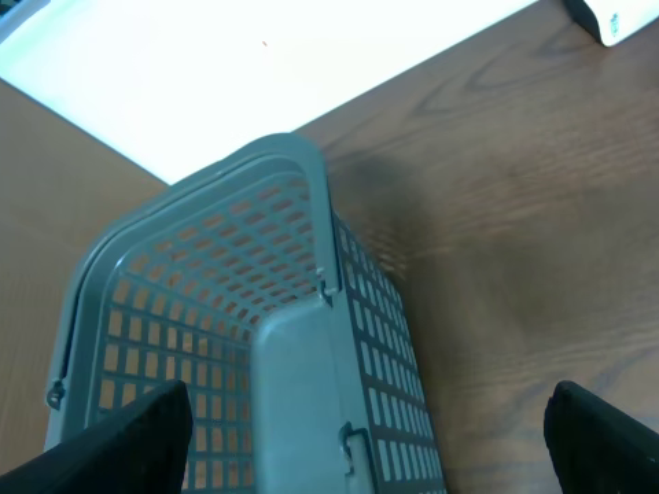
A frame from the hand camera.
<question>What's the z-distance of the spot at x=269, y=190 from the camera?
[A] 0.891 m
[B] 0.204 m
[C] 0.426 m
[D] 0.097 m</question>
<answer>C</answer>
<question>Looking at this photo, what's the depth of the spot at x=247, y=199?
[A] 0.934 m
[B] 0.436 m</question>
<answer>B</answer>
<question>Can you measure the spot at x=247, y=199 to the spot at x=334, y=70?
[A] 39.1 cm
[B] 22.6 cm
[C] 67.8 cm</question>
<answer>A</answer>
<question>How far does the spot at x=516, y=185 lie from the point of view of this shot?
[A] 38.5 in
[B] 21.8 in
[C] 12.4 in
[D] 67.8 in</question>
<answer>B</answer>
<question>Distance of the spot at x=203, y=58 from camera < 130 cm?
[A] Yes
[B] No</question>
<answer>A</answer>
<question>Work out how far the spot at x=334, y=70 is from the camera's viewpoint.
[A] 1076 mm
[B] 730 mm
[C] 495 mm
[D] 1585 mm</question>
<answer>B</answer>
